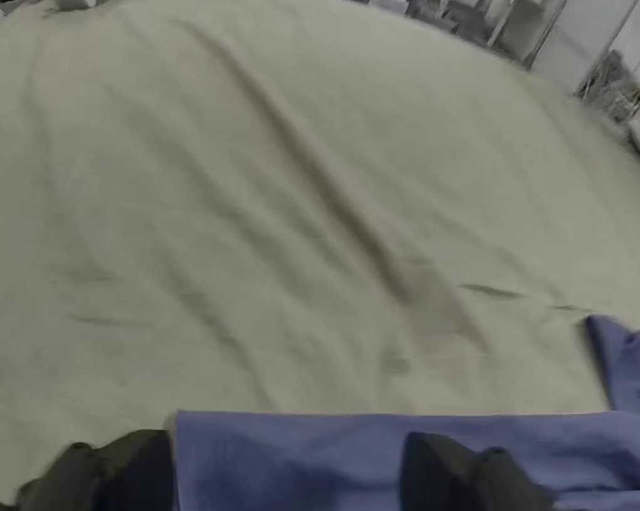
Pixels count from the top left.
**Question:** The point at [593, 248] vs the point at [71, 234]: is the first one farther from the camera?
a) No
b) Yes
**Answer:** b) Yes

**Question:** Of the point at [408, 344] and the point at [104, 146], which sits deeper in the scene?
a) the point at [408, 344]
b) the point at [104, 146]
**Answer:** b) the point at [104, 146]

**Question:** How far does the camera sit from the point at [398, 336]?
a) 26.3 cm
b) 18.4 cm
**Answer:** b) 18.4 cm

**Question:** What's the distance to the point at [89, 115] from the camera position?
a) 13.5 cm
b) 41.2 cm
c) 23.5 cm
d) 72.0 cm
**Answer:** c) 23.5 cm

**Question:** The point at [244, 175] — depth?
a) 22.9 cm
b) 34.9 cm
**Answer:** a) 22.9 cm

